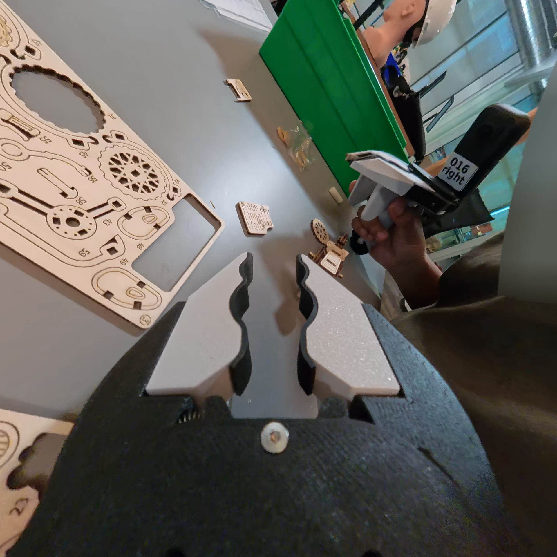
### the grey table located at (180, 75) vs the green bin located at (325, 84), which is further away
The green bin

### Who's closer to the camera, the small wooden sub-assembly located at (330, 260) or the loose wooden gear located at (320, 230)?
The small wooden sub-assembly

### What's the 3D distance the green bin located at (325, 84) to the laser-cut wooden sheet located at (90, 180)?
33.9 cm

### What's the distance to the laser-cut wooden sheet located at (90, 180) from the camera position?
11.2 cm

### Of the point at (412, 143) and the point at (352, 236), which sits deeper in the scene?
The point at (412, 143)

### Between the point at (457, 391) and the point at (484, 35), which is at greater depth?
The point at (484, 35)

